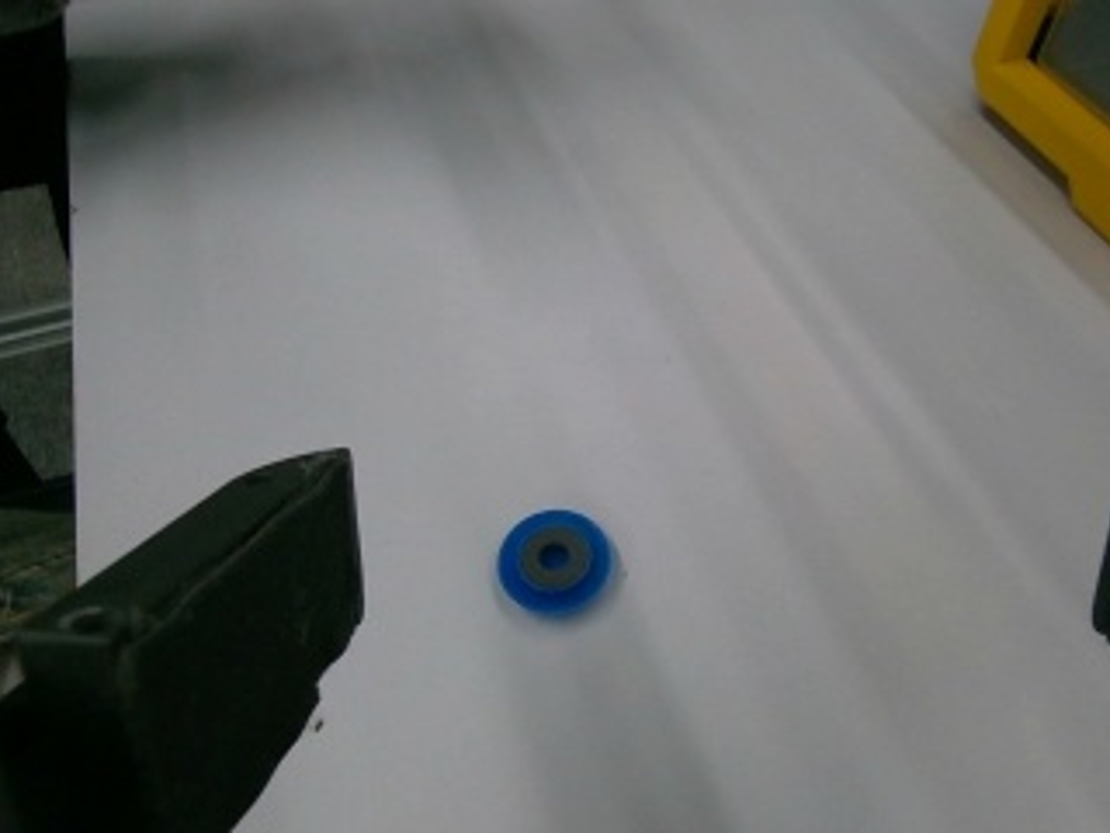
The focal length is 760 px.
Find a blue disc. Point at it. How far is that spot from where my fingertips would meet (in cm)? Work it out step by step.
Where the fingertips would meet: pixel (710, 460), depth ~ 11.2 cm
Blue disc: pixel (556, 546), depth ~ 19.7 cm
Ahead = object depth - fingertip depth = 19.7 - 11.2 = 8.5 cm
Right of the fingertips ~ -3.3 cm
Down from the fingertips ~ 2.7 cm
Distance = sqrt(ahead**2 + right**2 + down**2) = sqrt(8.5**2 + (-3.3)**2 + 2.7**2) = 9.5 cm
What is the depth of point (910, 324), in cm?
25.2
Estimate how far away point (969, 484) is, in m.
0.22
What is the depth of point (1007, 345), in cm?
24.8
